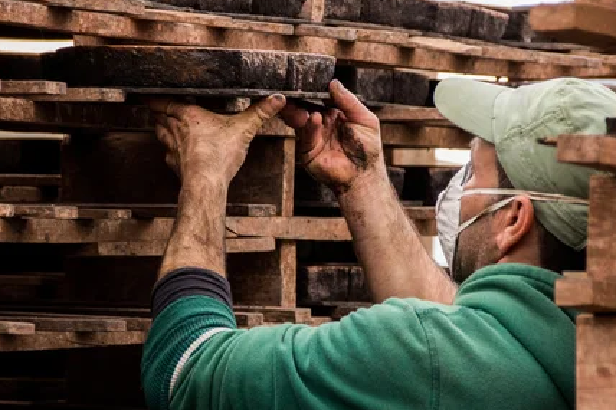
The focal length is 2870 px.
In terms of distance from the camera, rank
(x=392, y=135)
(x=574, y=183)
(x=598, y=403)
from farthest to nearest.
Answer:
(x=392, y=135) → (x=574, y=183) → (x=598, y=403)

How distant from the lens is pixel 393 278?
8454mm

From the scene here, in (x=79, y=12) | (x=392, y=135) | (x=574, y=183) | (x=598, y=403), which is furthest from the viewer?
(x=392, y=135)

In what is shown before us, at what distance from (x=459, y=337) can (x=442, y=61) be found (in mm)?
4281

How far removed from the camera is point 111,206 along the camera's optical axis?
8681mm

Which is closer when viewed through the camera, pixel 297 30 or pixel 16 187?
pixel 297 30

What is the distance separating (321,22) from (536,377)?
3596 mm

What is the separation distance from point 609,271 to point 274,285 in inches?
167

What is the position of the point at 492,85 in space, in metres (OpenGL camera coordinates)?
(0.48, 0.31, -7.42)

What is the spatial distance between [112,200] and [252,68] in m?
2.11

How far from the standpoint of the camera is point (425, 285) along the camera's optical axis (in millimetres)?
8536

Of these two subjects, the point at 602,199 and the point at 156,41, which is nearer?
the point at 602,199

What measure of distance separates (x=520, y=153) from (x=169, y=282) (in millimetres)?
893

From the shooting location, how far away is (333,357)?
621cm

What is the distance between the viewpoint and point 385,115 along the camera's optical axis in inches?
403

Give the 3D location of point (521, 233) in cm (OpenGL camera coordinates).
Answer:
(51, -7, -679)

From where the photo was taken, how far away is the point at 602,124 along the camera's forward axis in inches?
264

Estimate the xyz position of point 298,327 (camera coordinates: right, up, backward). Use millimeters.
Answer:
(-21, -278, -6521)

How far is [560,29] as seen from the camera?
5236mm

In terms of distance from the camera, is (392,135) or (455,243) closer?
(455,243)

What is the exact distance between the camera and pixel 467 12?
11013 millimetres

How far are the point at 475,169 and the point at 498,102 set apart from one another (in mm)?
178

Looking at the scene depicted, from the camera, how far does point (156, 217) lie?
861cm
